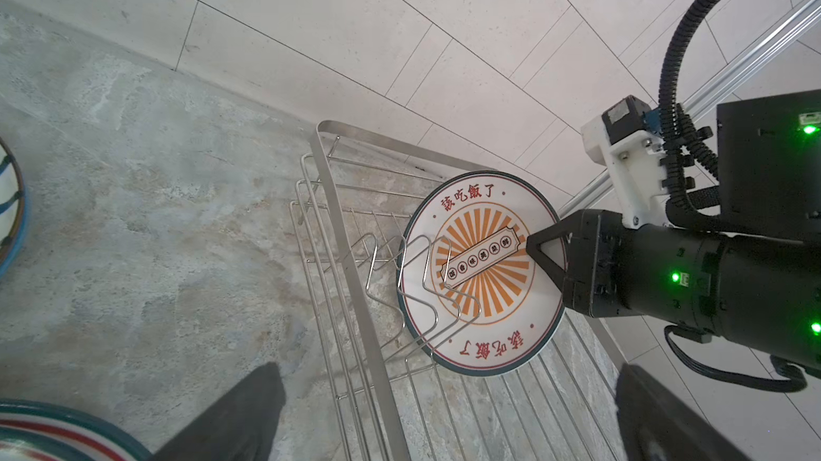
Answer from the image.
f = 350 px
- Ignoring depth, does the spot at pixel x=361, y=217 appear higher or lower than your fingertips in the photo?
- In the photo, the spot at pixel x=361, y=217 appears higher than the fingertips.
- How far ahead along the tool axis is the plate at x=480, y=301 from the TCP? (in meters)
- Roughly 0.195m ahead of the tips.
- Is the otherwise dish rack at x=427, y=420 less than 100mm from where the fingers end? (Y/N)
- N
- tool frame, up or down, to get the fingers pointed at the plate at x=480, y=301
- The gripper should go down.
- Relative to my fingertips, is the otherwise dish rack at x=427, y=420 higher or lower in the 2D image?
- In the 2D image, the otherwise dish rack at x=427, y=420 appears lower than the fingertips.
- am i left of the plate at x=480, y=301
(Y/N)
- Y
